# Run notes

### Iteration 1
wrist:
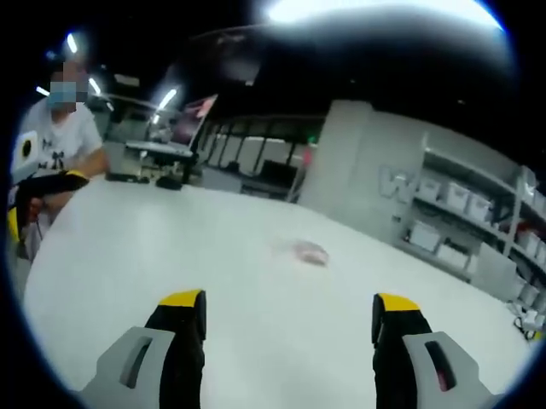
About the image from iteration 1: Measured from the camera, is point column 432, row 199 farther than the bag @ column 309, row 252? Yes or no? Yes
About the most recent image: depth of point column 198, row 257 23.3 cm

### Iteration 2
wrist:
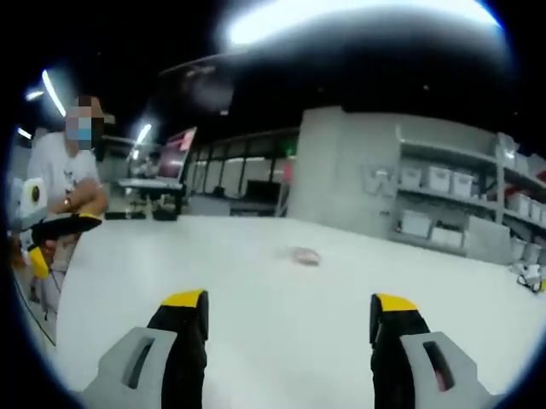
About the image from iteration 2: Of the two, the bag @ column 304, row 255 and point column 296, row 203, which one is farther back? Point column 296, row 203
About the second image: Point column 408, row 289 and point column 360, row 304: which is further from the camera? Point column 408, row 289
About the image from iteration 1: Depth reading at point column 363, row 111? 242.2 cm
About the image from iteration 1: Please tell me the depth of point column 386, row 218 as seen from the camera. 229.0 cm
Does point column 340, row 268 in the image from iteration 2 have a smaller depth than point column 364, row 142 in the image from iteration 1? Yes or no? Yes
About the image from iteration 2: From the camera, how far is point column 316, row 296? 26.3 cm
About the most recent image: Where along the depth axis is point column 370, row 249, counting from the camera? 66.4 cm
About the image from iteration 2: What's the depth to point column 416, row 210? 206.6 cm
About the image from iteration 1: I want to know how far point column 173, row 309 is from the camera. 7.1 cm
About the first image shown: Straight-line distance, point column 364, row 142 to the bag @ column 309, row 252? 274.7 cm
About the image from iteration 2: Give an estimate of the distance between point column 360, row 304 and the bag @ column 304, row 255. 19.5 cm
